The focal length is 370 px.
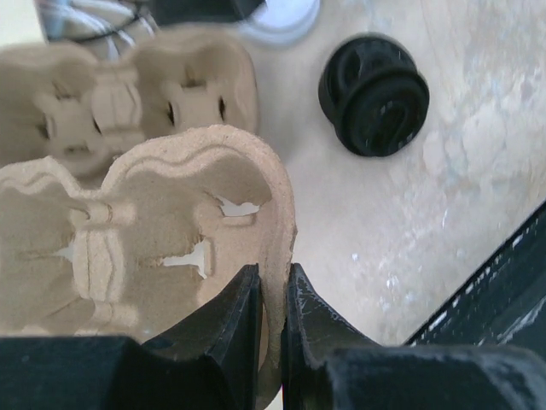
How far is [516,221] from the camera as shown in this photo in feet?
1.182

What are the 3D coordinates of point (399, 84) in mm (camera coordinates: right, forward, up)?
(104, 295, 98)

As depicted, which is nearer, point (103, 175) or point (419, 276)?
point (103, 175)

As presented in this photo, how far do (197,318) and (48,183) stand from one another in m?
0.162

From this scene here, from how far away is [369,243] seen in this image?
35.6 centimetres

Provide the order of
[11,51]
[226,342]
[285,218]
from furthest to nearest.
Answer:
[11,51] → [285,218] → [226,342]

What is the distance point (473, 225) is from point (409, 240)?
2.68 inches

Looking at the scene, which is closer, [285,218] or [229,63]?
[285,218]

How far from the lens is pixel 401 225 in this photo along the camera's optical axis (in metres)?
0.357

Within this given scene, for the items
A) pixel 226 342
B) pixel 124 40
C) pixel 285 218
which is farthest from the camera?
pixel 124 40

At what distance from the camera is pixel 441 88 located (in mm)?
361

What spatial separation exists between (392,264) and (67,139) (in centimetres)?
31.6

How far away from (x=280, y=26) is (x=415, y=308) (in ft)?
0.982

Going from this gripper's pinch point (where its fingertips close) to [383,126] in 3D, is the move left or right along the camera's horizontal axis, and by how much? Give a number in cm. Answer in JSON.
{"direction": "right", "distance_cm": 9.6}

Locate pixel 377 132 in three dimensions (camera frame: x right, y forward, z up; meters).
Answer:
(0.092, 0.316, 0.063)

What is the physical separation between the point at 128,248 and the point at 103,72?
16.8cm

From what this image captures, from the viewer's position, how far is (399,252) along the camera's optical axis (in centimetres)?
35.6

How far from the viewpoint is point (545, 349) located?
350 mm

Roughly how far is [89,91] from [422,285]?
35.4 cm

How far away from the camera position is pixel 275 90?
0.356 metres

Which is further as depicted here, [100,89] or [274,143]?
[274,143]

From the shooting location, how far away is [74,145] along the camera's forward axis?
32.0 centimetres

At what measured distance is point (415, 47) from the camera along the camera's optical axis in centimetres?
36.1

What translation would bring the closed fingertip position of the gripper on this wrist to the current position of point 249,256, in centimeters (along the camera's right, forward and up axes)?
(-1.1, 2.7, 0.2)

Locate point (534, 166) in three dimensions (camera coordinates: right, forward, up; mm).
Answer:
(271, 362, 40)

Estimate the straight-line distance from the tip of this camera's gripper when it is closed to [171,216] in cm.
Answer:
6.9

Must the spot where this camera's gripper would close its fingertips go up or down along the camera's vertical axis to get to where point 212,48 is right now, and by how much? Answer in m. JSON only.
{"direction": "up", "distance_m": 0.150}
